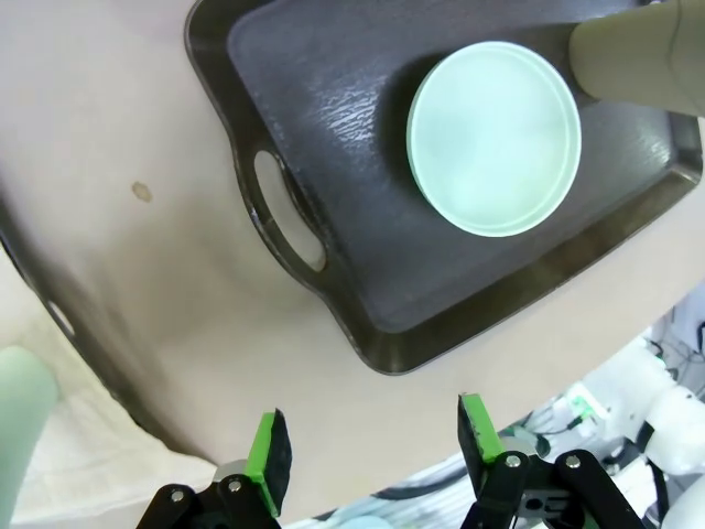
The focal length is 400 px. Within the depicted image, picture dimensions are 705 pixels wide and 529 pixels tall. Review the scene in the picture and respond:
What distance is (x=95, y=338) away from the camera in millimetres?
249

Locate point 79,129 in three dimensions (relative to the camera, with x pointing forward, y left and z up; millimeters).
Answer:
(197, 164, 88)

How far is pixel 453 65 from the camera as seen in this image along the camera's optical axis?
0.665ft

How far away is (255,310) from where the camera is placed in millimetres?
276

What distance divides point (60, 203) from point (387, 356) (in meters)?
0.258

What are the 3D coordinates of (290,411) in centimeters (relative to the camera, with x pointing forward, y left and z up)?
(32.0, 4.6, -11.6)

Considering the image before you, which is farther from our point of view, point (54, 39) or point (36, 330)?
point (36, 330)

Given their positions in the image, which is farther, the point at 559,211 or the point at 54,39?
the point at 559,211

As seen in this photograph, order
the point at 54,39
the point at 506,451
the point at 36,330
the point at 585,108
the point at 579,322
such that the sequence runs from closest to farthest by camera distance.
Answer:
the point at 506,451 < the point at 54,39 < the point at 36,330 < the point at 585,108 < the point at 579,322

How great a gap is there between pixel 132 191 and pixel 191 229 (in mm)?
46

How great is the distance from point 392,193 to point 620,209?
24.3cm

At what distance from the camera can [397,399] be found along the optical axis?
0.349 metres

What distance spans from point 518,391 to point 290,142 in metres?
0.348

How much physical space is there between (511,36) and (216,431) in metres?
0.393

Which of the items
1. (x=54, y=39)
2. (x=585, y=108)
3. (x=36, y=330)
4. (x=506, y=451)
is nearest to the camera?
(x=506, y=451)

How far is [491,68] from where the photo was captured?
0.206 m

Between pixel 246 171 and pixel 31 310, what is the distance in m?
0.179

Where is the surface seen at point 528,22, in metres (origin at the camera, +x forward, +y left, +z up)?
(0.242, -0.141, 0.192)

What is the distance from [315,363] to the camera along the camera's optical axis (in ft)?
1.010

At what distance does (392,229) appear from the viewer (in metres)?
0.280

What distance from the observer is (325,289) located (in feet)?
0.894

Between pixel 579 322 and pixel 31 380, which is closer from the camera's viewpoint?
pixel 31 380

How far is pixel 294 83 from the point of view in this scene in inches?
8.83
